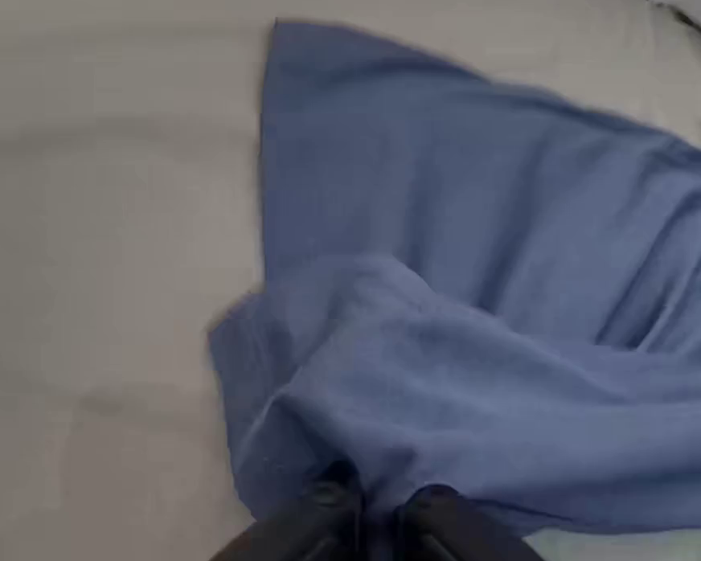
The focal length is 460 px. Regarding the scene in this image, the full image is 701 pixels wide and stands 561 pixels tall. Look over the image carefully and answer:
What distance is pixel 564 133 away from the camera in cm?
28.9

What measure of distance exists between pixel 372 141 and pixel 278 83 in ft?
0.21

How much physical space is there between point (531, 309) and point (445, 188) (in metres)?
0.07

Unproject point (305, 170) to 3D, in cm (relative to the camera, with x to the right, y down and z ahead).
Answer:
(-2.1, -5.0, 20.5)

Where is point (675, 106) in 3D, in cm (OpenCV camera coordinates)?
(39.9, -21.5, 44.1)

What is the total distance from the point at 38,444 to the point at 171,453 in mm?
44

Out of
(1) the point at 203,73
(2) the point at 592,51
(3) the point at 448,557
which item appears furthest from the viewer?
(2) the point at 592,51

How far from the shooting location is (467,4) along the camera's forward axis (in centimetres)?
38.8

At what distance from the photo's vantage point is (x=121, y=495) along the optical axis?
4.62 inches

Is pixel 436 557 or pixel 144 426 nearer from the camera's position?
pixel 436 557

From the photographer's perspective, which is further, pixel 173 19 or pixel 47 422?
pixel 173 19

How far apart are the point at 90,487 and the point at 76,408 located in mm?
26

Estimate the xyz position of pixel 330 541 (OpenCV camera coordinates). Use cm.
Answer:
(-0.4, 4.8, 7.6)

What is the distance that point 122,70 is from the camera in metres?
0.21

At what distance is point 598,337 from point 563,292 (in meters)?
0.03

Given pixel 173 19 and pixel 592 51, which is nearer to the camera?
pixel 173 19

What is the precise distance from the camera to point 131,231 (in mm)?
165

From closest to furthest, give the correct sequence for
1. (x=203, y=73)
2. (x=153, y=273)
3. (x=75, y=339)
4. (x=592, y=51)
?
(x=75, y=339)
(x=153, y=273)
(x=203, y=73)
(x=592, y=51)

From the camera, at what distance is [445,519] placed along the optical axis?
0.247 feet

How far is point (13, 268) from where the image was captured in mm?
143

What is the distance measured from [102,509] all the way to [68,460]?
1.9 centimetres

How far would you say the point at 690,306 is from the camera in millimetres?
224

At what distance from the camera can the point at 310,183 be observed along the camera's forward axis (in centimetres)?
20.1
